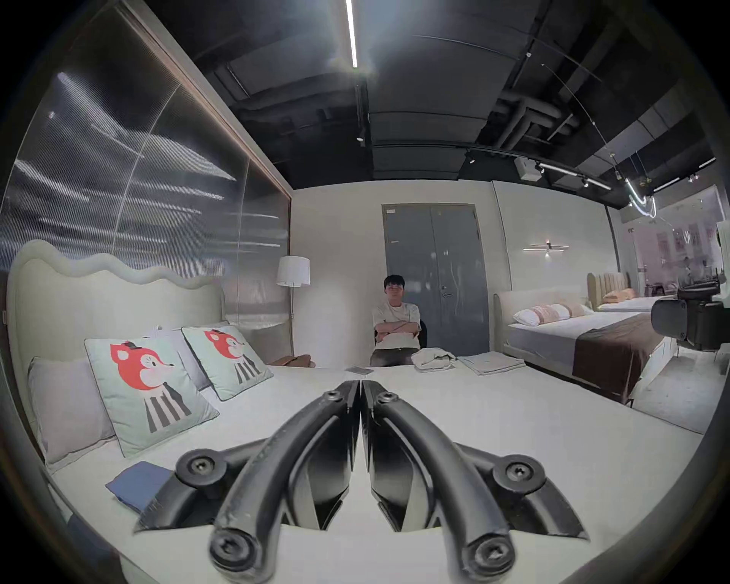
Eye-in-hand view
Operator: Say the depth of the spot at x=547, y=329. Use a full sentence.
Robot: The estimated depth of the spot at x=547, y=329 from the camera is 176.0 centimetres.
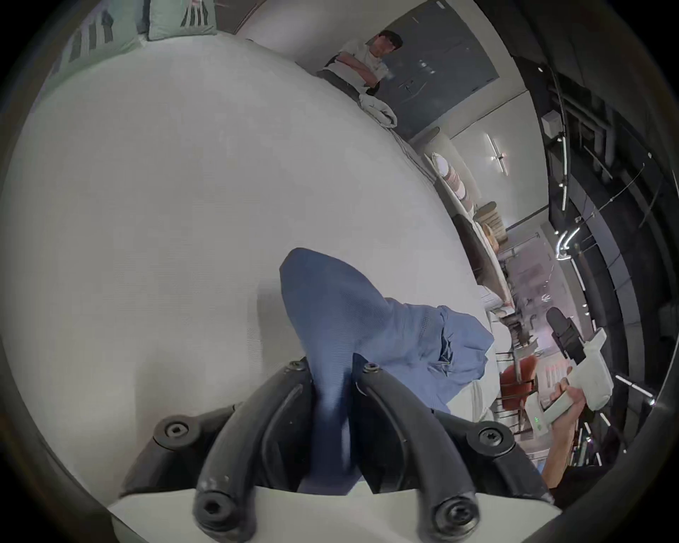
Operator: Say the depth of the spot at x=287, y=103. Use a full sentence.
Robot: The estimated depth of the spot at x=287, y=103 from the camera is 31.7 centimetres.
